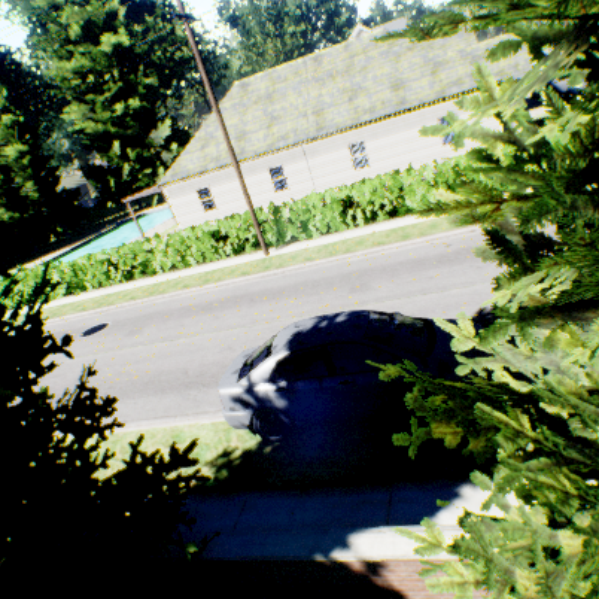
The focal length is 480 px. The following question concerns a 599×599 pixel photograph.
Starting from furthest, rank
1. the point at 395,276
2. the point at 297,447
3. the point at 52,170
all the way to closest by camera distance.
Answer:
the point at 52,170 → the point at 395,276 → the point at 297,447

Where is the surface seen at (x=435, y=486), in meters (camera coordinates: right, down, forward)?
(1.84, 2.53, 6.33)

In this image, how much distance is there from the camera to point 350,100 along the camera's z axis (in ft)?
90.6

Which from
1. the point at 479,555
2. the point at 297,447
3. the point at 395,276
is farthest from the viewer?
the point at 395,276

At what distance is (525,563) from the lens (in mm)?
2695

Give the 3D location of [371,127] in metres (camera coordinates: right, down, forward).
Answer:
(4.01, -9.49, 26.78)

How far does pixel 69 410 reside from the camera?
19.0 feet

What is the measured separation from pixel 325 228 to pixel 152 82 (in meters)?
41.6

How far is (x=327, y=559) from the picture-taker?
509 centimetres

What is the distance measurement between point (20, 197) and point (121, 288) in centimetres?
3411

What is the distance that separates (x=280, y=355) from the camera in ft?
26.0

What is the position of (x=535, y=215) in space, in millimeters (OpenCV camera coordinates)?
(758, -268, 1533)

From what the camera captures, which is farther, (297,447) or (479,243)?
(479,243)

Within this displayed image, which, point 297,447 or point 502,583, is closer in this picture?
point 502,583

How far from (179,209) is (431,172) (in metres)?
18.6

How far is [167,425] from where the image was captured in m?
9.93

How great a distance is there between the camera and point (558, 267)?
1510 mm

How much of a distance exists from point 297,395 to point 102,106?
2178 inches

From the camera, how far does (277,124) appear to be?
29.1 m

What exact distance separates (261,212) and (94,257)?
918cm

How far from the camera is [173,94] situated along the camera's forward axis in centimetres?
5996

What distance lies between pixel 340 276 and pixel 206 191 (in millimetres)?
18271

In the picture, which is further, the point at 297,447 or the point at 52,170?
the point at 52,170
